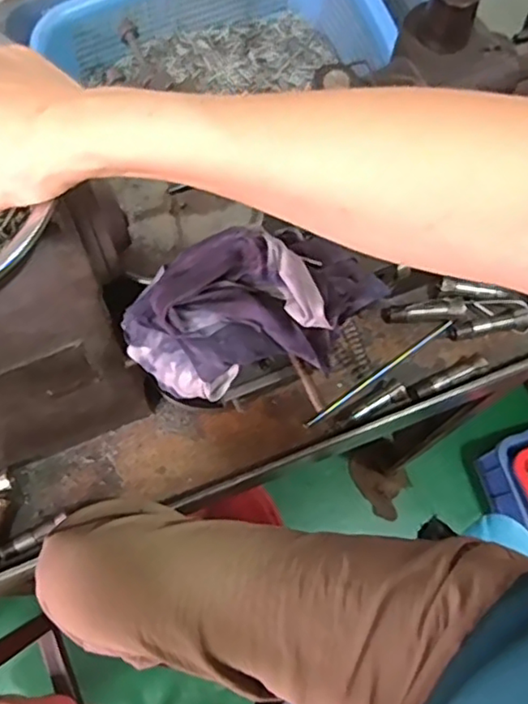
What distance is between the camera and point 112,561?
44.6 cm

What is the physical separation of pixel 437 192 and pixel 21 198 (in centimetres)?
19.1

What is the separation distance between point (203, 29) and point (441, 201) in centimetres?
56.9

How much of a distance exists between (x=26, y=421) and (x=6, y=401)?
47 millimetres

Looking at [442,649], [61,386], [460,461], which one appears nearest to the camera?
[442,649]

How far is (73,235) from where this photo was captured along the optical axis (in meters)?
0.395

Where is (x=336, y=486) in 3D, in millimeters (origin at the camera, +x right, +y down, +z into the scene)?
(151, 284, 1272)

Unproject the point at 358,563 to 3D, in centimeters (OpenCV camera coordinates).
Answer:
(6.9, 15.6, 44.1)

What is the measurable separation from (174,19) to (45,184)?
488mm

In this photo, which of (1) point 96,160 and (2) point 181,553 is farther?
(2) point 181,553

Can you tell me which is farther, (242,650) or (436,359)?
(436,359)

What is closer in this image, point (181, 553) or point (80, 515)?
point (181, 553)

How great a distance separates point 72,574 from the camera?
455 mm

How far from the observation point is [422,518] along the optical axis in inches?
49.99

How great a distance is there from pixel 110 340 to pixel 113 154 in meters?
0.221

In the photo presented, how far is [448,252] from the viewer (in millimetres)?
269

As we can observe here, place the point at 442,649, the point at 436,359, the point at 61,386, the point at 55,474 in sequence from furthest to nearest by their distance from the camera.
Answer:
the point at 436,359
the point at 55,474
the point at 61,386
the point at 442,649

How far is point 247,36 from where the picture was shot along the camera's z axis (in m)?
0.744

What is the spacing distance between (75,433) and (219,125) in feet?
1.337

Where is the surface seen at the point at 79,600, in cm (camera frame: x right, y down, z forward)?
(-14.4, 19.4, 45.1)

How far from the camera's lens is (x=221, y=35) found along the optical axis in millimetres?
731

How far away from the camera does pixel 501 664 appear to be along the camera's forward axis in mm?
304

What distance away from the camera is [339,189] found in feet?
0.865
